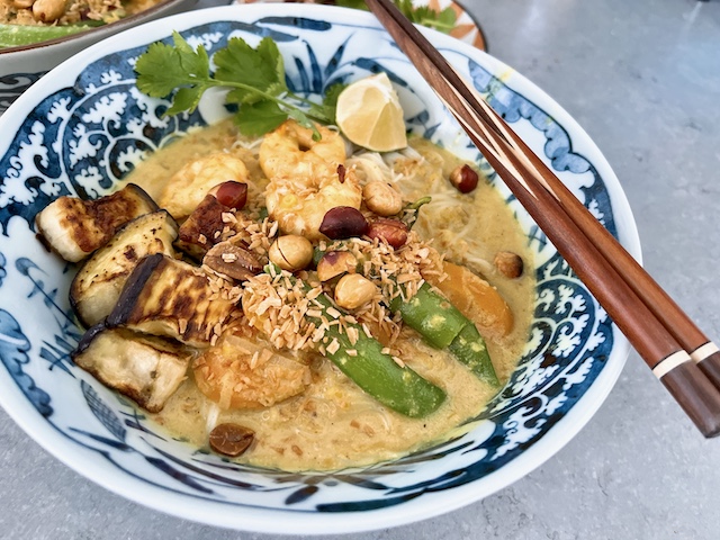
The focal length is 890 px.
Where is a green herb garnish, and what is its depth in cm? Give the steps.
Location: (236, 77)
Edges: (137, 59), (333, 108)
Apparent size = sqrt((333 - 137)^2 + (108 - 59)^2) = 202 px
True size ≈ 7.8 cm
Distance from the camera = focal length * true size / apparent size = 890 * 7.8 / 202 = 34.4 cm
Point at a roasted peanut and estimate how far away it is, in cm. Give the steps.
Location: (233, 261)
Edges: (205, 254), (261, 269)
Apparent size = sqrt((261 - 205)^2 + (269 - 254)^2) = 58 px
True size ≈ 1.9 cm
Distance from the camera = focal length * true size / apparent size = 890 * 1.9 / 58 = 29.2 cm
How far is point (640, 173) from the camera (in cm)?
40.1
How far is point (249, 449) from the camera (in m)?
0.266
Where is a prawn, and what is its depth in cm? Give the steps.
Location: (306, 178)
Edges: (294, 122), (320, 239)
Apparent size = sqrt((320 - 294)^2 + (239 - 122)^2) = 120 px
True size ≈ 4.3 cm
Distance from the camera = focal length * true size / apparent size = 890 * 4.3 / 120 = 31.9 cm
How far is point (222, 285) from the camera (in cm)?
27.9
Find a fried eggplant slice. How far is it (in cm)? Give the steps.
Location: (172, 303)
Edges: (123, 290), (230, 316)
Apparent size = sqrt((230 - 123)^2 + (316 - 290)^2) = 110 px
True size ≈ 3.3 cm
Distance from the camera = focal length * true size / apparent size = 890 * 3.3 / 110 = 26.7 cm
